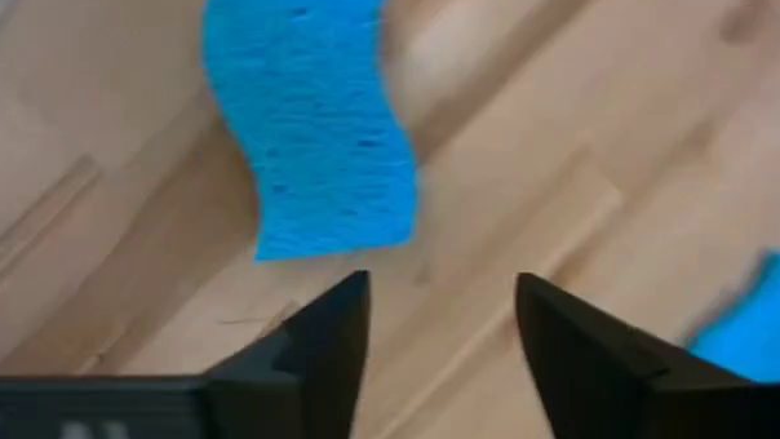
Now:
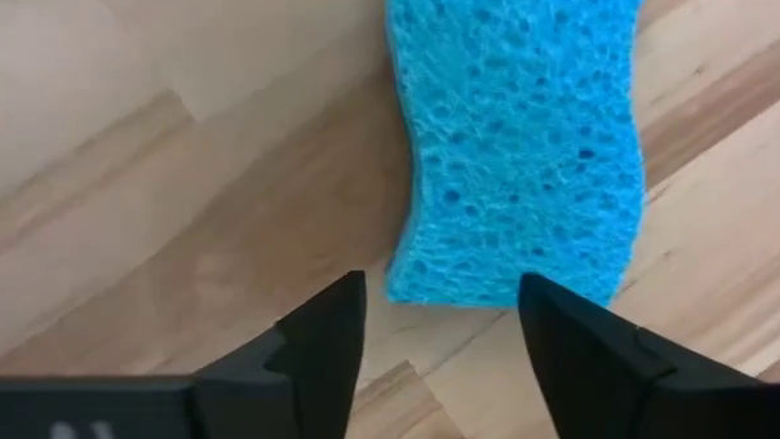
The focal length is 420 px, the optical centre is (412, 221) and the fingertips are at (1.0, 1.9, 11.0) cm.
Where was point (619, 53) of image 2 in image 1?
[369, 76]
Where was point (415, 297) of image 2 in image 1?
[272, 256]
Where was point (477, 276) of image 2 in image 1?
[311, 235]
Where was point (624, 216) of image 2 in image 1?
[404, 178]
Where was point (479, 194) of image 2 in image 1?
[297, 184]
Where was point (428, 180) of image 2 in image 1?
[262, 182]
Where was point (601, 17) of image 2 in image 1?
[351, 57]
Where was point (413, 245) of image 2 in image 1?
[265, 224]
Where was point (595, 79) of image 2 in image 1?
[358, 95]
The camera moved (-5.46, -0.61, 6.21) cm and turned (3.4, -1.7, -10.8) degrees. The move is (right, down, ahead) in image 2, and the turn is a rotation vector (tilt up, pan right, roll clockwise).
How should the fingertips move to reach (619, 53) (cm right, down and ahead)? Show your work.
Match in image 1: (369, 76)
Lens distortion: small
With the camera's turn undone = (369, 76) rotated by (-3.4, 1.7, 10.8) degrees = (407, 99)
Disparity in x = 407 − 619 = -212 px
Pixels from centre = 407 − 412 = -5 px
Depth = (focal length × move right − pixels from centre × move ahead) ÷ disparity = (420 × (-5.46) − (-5) × 6.21) ÷ (-212) = (-2293.2 − (-31.05)) ÷ (-212) = -2262.15 ÷ (-212) = 10.7 cm
Right of the camera = (x − centre x) × depth ÷ focal length = (619 − 412) × 10.7 ÷ 420 = 5.3 cm
Down from the camera = (y − centre y) × depth ÷ focal length = (53 − 221) × 10.7 ÷ 420 = -4.3 cm
From the fingertips = (right, down, depth) − fingertips = (5.3, -4.3, 10.7) − (1.0, 1.9, 11.0) = (4.3, -6.2, -0.3) cm
Between the fingers? no
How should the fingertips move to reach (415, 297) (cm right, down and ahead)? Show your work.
Match in image 1: (272, 256)
Lens distortion: small
With the camera's turn undone = (272, 256) rotated by (-3.4, 1.7, 10.8) degrees = (279, 255)
Disparity in x = 279 − 415 = -136 px
Pixels from centre = 279 − 412 = -133 px
Depth = (focal length × move right − pixels from centre × move ahead) ÷ disparity = (420 × (-5.46) − (-133) × 6.21) ÷ (-136) = (-2293.2 − (-825.93)) ÷ (-136) = -1467.27 ÷ (-136) = 10.8 cm
Right of the camera = (x − centre x) × depth ÷ focal length = (415 − 412) × 10.8 ÷ 420 = 0.1 cm
Down from the camera = (y − centre y) × depth ÷ focal length = (297 − 221) × 10.8 ÷ 420 = 2.0 cm
From the fingertips = (right, down, depth) − fingertips = (0.1, 2.0, 10.8) − (1.0, 1.9, 11.0) = (-0.9, 0.1, -0.2) cm
Between the fingers? yes
